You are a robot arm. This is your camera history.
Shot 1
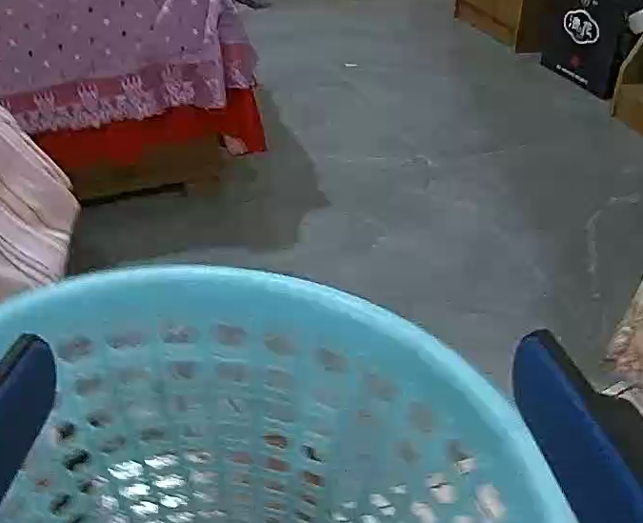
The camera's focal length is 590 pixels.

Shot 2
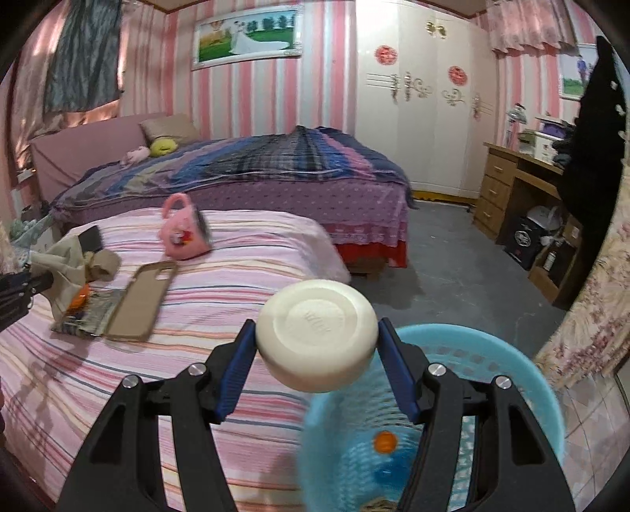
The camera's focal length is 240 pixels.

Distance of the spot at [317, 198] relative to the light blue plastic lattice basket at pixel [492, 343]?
77 cm
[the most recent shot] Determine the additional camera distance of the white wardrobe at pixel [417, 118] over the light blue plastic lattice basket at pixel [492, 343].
167 cm
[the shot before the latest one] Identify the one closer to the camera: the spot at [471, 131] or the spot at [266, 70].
The spot at [471, 131]
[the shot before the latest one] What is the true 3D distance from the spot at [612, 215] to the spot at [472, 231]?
33 cm
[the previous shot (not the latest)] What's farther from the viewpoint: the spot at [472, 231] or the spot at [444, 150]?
The spot at [444, 150]
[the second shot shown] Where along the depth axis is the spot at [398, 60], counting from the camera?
157 cm
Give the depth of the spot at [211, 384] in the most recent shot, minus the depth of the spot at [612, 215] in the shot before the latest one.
-107 cm
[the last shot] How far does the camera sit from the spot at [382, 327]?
11 cm
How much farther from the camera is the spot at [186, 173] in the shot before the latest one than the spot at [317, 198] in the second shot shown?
19 cm
